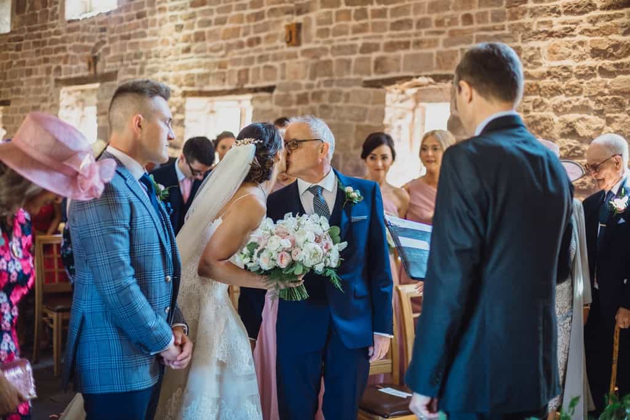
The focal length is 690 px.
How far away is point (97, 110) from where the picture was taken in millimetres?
11539

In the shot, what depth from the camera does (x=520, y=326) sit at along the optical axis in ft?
6.41

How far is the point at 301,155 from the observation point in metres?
3.30

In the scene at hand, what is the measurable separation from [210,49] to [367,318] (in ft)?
24.5

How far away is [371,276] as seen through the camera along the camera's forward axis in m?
3.22

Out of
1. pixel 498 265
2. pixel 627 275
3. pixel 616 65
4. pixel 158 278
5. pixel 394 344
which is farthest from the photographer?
pixel 616 65

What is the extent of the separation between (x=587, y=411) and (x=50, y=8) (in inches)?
449

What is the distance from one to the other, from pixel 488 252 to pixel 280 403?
61.6 inches

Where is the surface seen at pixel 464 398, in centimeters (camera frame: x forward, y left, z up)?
(197, -43, -54)

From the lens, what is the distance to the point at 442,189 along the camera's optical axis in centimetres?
198

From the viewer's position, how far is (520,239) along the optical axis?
1930 millimetres

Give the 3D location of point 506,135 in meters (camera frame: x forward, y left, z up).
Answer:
(2.01, -0.56, 0.22)

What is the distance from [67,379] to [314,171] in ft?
4.74

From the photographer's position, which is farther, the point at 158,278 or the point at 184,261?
the point at 184,261

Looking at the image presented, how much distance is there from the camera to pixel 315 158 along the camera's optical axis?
3.30 meters

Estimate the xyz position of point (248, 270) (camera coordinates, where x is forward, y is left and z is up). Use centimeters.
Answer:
(305, 30, -27)

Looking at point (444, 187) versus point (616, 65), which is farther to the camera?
point (616, 65)

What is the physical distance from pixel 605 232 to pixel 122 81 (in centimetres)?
853

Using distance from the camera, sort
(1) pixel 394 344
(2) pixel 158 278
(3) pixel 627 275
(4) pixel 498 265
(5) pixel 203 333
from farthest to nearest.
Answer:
1. (3) pixel 627 275
2. (1) pixel 394 344
3. (5) pixel 203 333
4. (2) pixel 158 278
5. (4) pixel 498 265

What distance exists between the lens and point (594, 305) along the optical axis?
499 cm

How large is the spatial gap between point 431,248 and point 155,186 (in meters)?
1.43

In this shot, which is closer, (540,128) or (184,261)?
(184,261)

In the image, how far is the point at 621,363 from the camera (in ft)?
15.8
